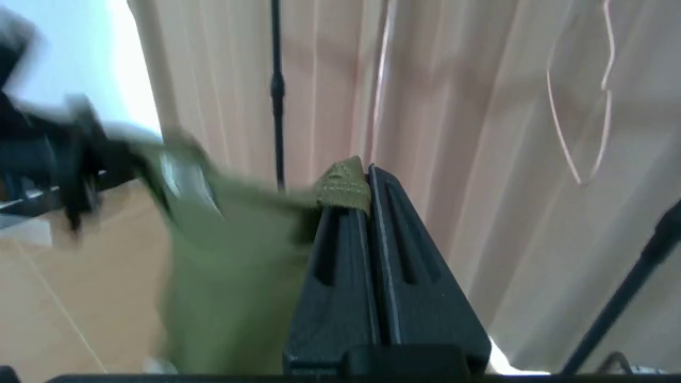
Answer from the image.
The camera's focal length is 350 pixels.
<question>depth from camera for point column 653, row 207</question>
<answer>Around 0.687 meters.</answer>
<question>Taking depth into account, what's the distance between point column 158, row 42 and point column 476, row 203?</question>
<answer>Estimated: 1.253 meters.</answer>
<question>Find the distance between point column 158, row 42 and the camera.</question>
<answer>Point column 158, row 42 sits about 1.285 meters away.</answer>
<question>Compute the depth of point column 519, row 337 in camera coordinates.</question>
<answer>1.012 meters or so.</answer>
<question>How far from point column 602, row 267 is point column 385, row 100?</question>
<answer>I get 0.638 meters.</answer>
